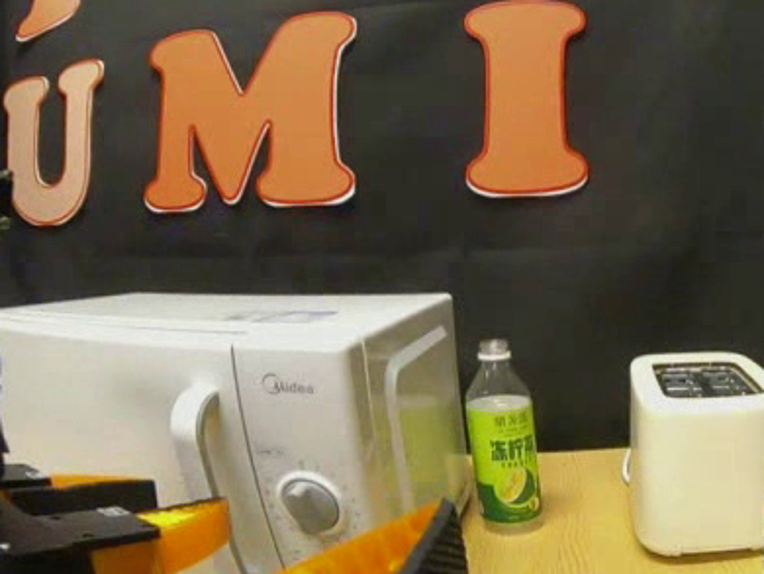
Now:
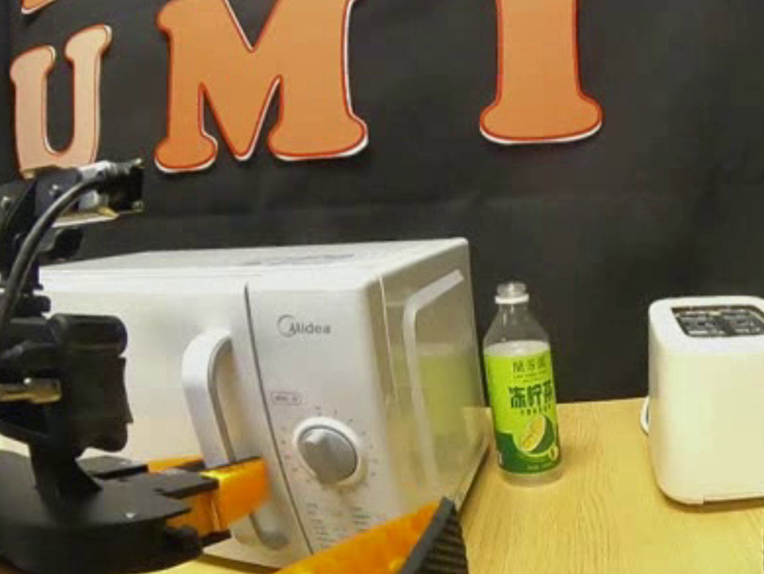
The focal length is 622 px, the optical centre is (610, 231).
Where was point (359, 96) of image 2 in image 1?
[347, 145]
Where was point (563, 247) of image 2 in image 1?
[546, 303]
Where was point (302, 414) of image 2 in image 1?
[286, 468]
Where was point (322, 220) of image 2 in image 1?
[308, 269]
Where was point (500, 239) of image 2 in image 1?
[483, 295]
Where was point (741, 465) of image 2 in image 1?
[719, 519]
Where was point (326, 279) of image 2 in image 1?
[310, 338]
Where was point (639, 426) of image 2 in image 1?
[620, 477]
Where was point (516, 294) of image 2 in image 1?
[498, 351]
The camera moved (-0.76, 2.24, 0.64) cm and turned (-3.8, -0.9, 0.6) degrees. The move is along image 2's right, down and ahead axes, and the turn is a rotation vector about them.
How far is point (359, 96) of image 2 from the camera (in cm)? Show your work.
Same point in image 1: (347, 145)
Lens distortion: too large to triangulate
Depth ≈ 75.6 cm
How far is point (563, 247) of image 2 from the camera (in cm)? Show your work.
Same point in image 1: (546, 303)
Lens distortion: too large to triangulate
Depth ≈ 79.2 cm
